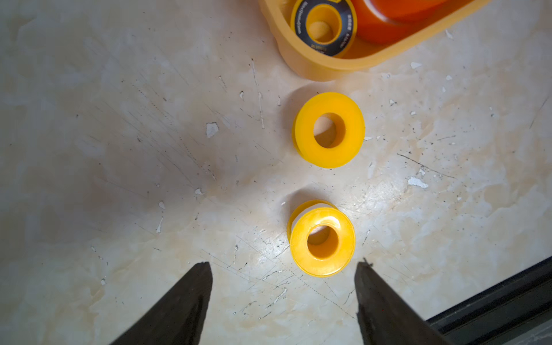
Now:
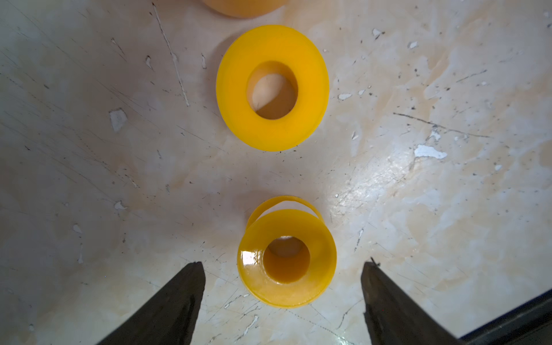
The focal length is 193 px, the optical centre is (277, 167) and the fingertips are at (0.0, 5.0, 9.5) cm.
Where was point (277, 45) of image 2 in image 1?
[337, 104]
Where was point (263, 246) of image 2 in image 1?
[309, 231]
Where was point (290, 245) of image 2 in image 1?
[323, 234]
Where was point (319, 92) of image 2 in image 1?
[358, 136]
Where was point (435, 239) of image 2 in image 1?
[416, 243]
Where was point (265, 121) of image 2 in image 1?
[322, 149]
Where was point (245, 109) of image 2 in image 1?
[311, 139]
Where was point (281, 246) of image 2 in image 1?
[318, 233]
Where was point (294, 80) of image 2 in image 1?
[342, 125]
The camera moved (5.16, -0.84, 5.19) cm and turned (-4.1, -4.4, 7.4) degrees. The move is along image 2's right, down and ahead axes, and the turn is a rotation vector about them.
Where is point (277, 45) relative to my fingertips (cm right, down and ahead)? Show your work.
In image 1: (337, 104)
Lens distortion: small
Without the rotation = (337, 104) rotated by (4.1, 4.4, -7.4) degrees = (346, 78)
Shift in x = 346 − 277 = 69 px
Pixels from centre = 346 − 277 = 69 px
Depth = (focal length × move right − pixels from centre × move ahead) / shift = (193 × 5.16 − 69 × 5.19) / 69 = (995.88 − 358.11) / 69 = 637.77 / 69 = 9.2 cm
Right of the camera ≈ 0.0 cm
Down from the camera ≈ -5.4 cm
From the fingertips = (right, down, depth) − fingertips = (0.0, -5.4, 9.2) − (0.0, 5.0, 9.5) = (0.0, -10.4, -0.3) cm
Between the fingers? no
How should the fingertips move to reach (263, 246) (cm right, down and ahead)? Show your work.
In image 1: (309, 231)
Lens distortion: small
Without the rotation = (309, 231) rotated by (4.1, 4.4, -7.4) degrees = (331, 211)
Shift in x = 331 − 263 = 68 px
Pixels from centre = 331 − 277 = 54 px
Depth = (focal length × move right − pixels from centre × move ahead) / shift = (193 × 5.16 − 54 × 5.19) / 68 = (995.88 − 280.26) / 68 = 715.62 / 68 = 10.5 cm
Right of the camera ≈ -0.8 cm
Down from the camera ≈ 4.0 cm
From the fingertips = (right, down, depth) − fingertips = (-0.8, 4.0, 10.5) − (0.0, 5.0, 9.5) = (-0.8, -1.0, 1.0) cm
Between the fingers? maybe
